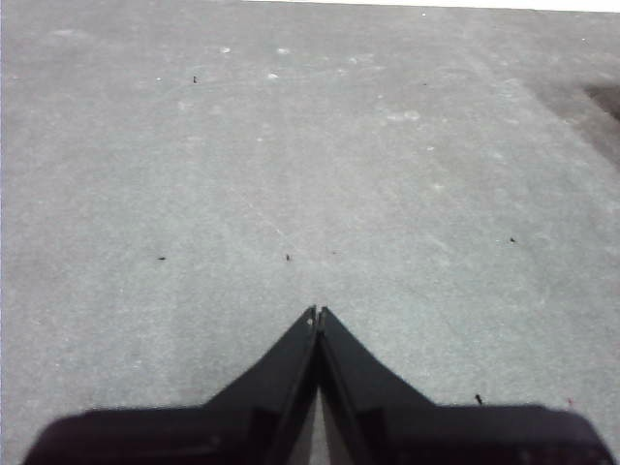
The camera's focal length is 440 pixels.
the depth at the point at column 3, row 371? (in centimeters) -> 20.0
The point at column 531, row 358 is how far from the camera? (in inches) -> 8.7
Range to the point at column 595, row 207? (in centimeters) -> 31.8
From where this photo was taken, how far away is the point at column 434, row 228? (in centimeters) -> 29.1
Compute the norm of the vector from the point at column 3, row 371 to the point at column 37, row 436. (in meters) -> 0.040
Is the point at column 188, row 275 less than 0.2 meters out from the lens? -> nope
